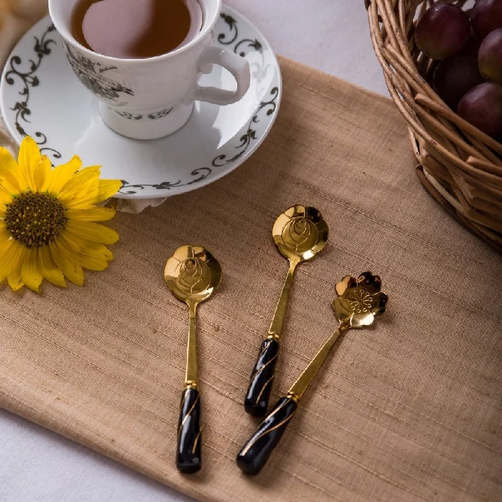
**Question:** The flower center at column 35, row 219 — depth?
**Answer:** Looks like 47 centimetres.

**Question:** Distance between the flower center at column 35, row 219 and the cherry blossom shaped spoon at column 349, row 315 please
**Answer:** approx 17 centimetres

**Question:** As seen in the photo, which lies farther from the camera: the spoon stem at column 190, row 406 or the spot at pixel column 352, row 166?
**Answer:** The spot at pixel column 352, row 166, by depth.

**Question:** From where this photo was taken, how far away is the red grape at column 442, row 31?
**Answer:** I'd say 46 centimetres.

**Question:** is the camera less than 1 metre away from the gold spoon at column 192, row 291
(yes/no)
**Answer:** yes

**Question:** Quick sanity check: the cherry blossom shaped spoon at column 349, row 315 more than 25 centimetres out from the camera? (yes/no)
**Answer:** yes

